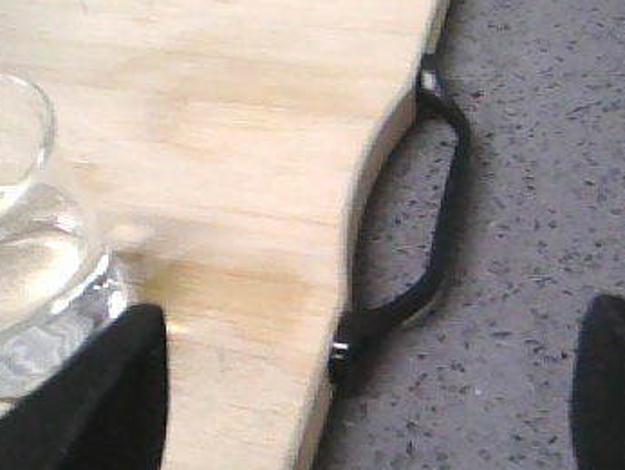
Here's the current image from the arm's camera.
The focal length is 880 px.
Could you work out how far sideways the hand has to go to line up with the black handle located at <363, 326> (cm)? Return JSON. Use signs: + is right.
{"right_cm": -0.4}
What's the camera depth reading for the black handle located at <363, 326> (cm)? Return JSON.
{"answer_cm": 21.3}
